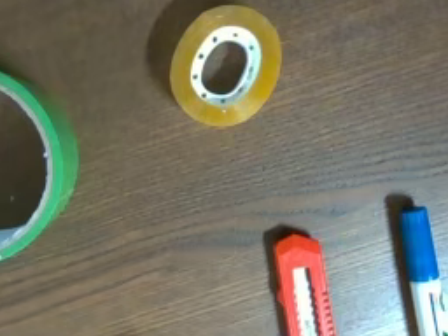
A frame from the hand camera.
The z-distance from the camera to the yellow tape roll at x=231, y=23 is 270 mm.
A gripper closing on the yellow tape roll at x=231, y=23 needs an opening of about 57 mm.
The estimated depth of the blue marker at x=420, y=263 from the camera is 295 mm.
